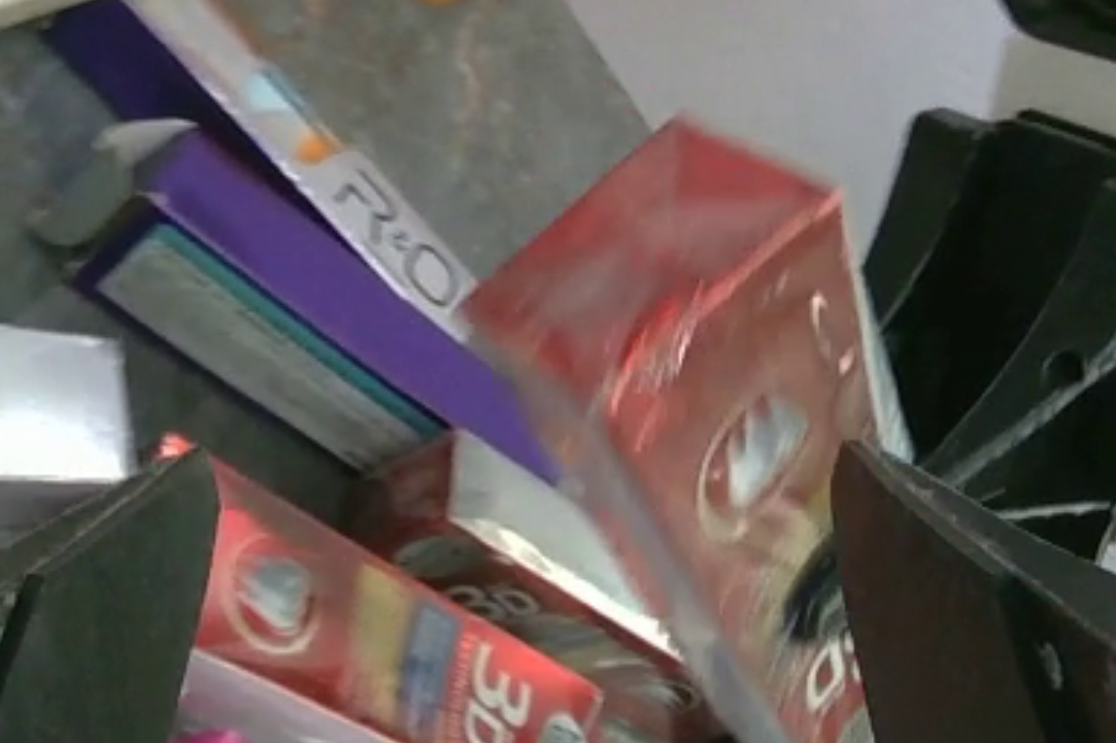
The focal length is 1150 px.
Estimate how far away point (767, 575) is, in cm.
22.6
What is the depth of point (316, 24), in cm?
53.9
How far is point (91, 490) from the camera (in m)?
0.306
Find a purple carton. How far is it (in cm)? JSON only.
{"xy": [182, 237], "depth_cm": 35.4}
